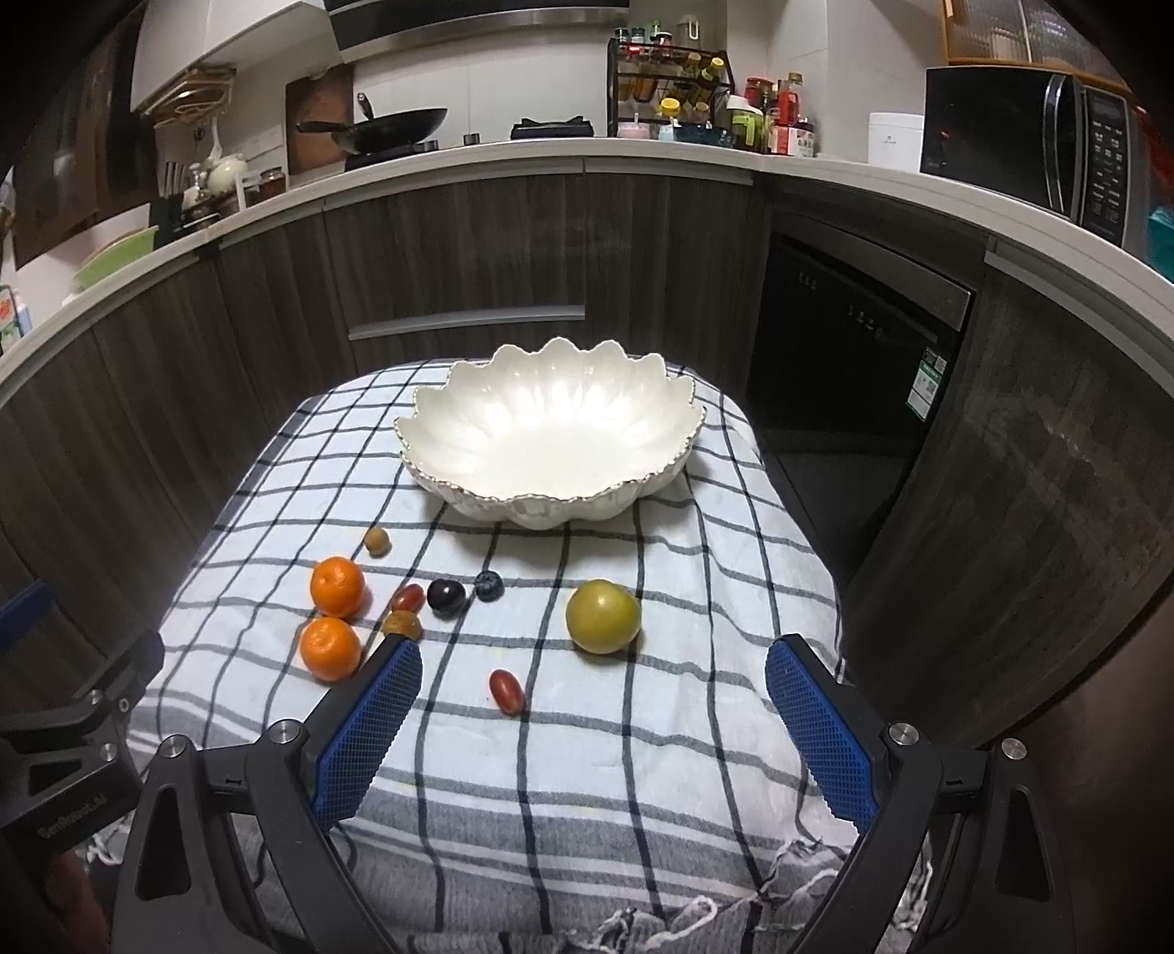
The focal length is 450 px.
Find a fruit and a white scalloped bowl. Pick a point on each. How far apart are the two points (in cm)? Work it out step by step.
Fruit: pixel (601, 610), depth ≈ 26.8 cm
White scalloped bowl: pixel (544, 439), depth ≈ 46.9 cm
Offset across the image ≈ 14.5 cm
Depth offset = 46.9 − 26.8 = 20.1 cm
Straight-line distance = √(offset across the image² + depth offset²) = √(14.5² + 20.1²) = 24.8 cm
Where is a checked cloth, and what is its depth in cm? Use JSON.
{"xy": [650, 809], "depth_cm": 20.4}
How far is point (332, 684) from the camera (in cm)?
26.0
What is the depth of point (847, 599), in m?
0.643
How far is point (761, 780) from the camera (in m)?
0.203
